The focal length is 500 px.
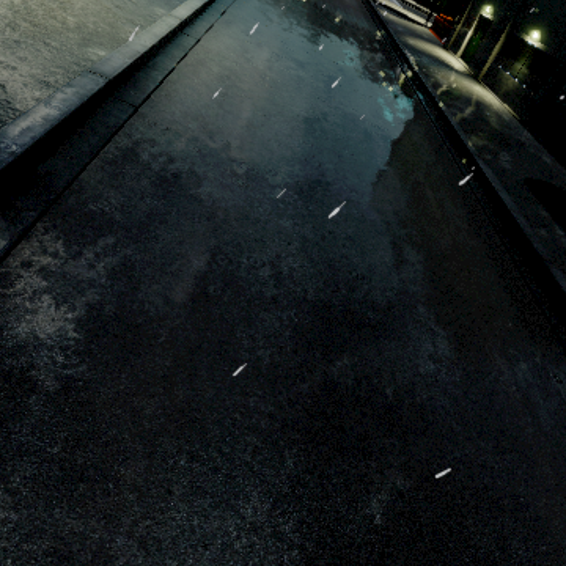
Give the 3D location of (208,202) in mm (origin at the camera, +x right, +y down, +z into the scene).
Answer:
(-882, -942, 6324)

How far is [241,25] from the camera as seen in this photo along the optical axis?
15.0 metres

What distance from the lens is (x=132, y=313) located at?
4.31 meters

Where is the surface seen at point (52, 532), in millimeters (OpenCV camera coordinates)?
(-1260, 1382, 2715)

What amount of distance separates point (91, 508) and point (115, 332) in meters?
1.51

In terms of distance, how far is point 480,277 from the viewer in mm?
7643

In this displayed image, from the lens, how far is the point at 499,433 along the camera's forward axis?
15.7 ft

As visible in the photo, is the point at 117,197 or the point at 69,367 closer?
the point at 69,367

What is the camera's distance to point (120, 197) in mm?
5681

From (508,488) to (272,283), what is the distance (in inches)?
120

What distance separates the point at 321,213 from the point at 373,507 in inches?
180

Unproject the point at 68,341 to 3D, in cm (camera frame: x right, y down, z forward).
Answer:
(-159, 46, 383)

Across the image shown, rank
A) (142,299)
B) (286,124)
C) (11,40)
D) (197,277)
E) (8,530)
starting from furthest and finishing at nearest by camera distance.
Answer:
1. (286,124)
2. (11,40)
3. (197,277)
4. (142,299)
5. (8,530)

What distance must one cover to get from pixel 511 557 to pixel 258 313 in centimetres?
302

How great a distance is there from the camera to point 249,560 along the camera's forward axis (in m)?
2.94

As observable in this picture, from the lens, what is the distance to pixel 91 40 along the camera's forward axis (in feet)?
32.4

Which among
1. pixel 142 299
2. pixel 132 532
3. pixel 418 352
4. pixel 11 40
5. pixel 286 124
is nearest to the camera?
pixel 132 532

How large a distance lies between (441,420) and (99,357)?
3086 mm

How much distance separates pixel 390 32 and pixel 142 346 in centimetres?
2716

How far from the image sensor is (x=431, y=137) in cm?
1364

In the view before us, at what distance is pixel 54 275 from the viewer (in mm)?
4343

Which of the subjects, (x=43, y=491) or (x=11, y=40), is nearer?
(x=43, y=491)

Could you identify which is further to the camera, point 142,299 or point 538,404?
point 538,404
